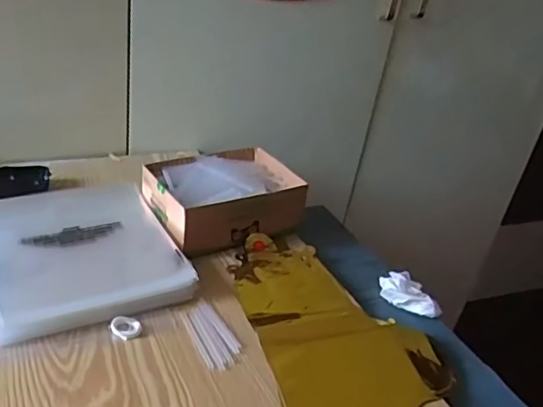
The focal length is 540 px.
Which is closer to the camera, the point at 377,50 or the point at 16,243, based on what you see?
the point at 16,243

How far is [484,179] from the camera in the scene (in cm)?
149.2

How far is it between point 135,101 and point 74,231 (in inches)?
11.78

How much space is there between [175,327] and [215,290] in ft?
0.249

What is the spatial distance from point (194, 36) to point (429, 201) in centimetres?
100.7

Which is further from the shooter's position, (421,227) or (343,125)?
(421,227)

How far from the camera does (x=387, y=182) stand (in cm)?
169.4

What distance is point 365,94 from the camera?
1027 mm

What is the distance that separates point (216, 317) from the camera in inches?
22.82

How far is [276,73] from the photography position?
940 mm

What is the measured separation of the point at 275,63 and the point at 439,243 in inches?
36.98

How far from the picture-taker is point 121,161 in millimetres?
873

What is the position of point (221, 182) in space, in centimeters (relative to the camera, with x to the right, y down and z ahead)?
(-6.5, -2.7, 69.0)

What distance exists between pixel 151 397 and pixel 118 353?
2.48 inches

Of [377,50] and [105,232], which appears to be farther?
[377,50]

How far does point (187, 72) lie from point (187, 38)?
0.181 feet

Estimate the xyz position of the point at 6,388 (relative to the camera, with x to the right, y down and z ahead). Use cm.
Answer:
(-23.4, 16.4, 46.1)

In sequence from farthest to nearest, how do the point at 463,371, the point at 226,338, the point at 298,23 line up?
the point at 298,23
the point at 463,371
the point at 226,338

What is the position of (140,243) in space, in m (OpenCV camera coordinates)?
(-0.156, 0.048, 0.631)

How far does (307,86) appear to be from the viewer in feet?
3.185

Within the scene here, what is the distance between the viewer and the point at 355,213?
1780 millimetres

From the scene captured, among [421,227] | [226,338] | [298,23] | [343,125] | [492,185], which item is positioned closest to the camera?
[226,338]

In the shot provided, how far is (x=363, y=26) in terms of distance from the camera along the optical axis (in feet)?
3.099
